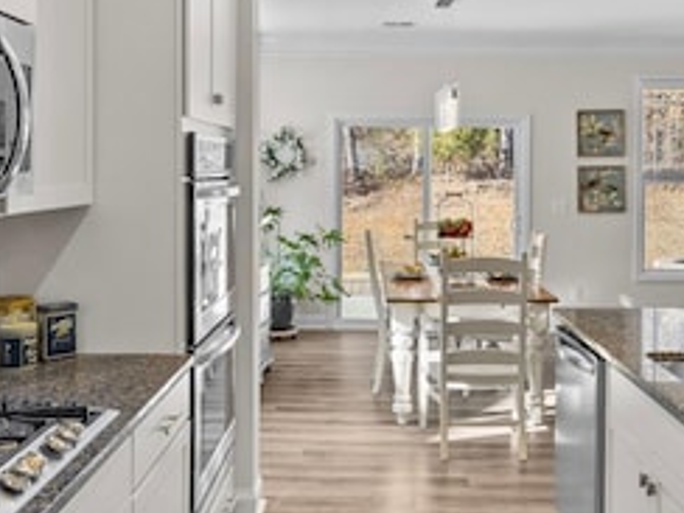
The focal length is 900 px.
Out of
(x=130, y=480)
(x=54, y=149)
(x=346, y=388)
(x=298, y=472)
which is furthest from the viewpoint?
(x=346, y=388)

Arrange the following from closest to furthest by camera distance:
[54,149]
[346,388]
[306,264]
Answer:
[54,149], [346,388], [306,264]

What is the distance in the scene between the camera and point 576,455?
3.36m

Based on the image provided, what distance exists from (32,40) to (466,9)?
15.5 feet

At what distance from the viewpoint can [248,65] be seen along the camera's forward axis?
3.68m

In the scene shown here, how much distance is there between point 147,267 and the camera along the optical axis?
289 cm

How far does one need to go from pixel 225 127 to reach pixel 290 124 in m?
4.70

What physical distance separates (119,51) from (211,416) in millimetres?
1276

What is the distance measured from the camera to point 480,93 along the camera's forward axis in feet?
26.6

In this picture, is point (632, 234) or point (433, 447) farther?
point (632, 234)

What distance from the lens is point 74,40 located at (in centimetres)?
269

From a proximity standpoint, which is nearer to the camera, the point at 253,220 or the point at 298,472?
the point at 253,220

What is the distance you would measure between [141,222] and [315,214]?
17.6ft

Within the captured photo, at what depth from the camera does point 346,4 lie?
6.17 metres

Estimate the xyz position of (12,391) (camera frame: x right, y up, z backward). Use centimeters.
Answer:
(-86, -34, -243)

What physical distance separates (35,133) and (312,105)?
5.90m

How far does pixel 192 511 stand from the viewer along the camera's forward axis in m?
2.92

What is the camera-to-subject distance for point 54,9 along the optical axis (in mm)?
2534

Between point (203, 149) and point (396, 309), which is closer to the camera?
point (203, 149)

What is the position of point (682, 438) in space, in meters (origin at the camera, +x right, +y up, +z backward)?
(0.84, -0.44, -2.24)

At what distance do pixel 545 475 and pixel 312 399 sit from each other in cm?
189

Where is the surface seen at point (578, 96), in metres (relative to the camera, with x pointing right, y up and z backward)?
(2.18, 1.48, -8.08)

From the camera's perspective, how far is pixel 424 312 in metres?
5.78
